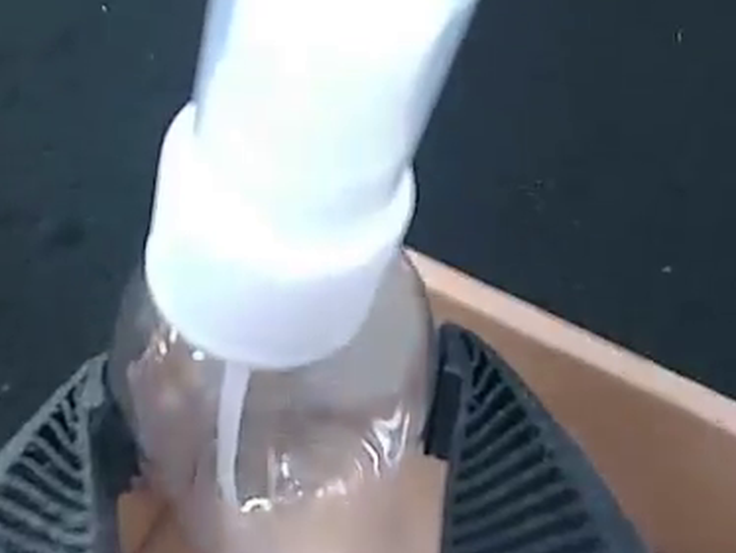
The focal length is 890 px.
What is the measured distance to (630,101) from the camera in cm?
25.0

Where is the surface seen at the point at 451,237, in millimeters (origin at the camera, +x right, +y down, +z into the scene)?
(21, -10, 224)

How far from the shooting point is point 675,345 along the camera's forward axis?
20.9cm

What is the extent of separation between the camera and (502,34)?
0.862 ft

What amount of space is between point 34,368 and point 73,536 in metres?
0.12

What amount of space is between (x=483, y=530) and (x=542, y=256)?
0.14 metres

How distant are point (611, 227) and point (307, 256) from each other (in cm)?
15.9

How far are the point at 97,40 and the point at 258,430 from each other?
7.44 inches

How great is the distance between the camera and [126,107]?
245 millimetres

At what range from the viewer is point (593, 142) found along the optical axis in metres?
0.24

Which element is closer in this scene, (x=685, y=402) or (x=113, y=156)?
(x=685, y=402)

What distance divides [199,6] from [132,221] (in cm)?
8.1

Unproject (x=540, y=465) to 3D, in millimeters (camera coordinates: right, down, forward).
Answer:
(19, 21, 100)

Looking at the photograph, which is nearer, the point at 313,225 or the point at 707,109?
the point at 313,225

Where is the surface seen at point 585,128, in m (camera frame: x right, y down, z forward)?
(0.059, -0.040, 0.244)

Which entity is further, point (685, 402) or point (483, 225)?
point (483, 225)

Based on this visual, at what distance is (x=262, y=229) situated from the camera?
0.08 m

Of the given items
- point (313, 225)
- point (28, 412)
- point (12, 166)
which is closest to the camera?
point (313, 225)

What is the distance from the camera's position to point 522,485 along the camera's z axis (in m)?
0.10

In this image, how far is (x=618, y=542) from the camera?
9.2 cm

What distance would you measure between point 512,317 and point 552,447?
4.7 centimetres

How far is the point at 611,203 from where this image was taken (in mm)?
231

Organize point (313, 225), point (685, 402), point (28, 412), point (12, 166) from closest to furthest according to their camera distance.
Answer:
point (313, 225)
point (685, 402)
point (28, 412)
point (12, 166)
